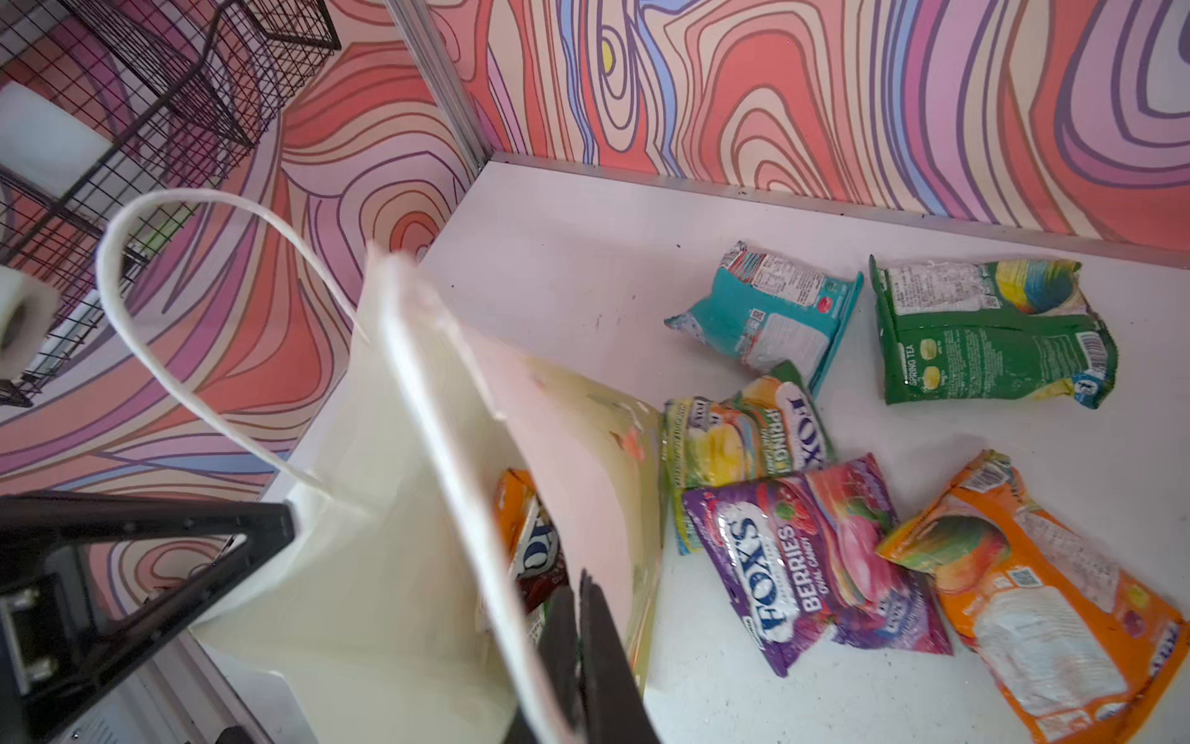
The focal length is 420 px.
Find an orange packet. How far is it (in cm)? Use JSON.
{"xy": [1018, 587], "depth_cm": 23.7}
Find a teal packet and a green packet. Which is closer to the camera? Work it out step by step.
Teal packet: at (775, 311), depth ≈ 40.1 cm
Green packet: at (993, 329), depth ≈ 34.3 cm
Comparison: 34.3 < 40.1
Answer: green packet
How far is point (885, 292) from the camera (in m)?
0.394
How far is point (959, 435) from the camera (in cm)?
35.0
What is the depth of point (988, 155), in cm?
39.9
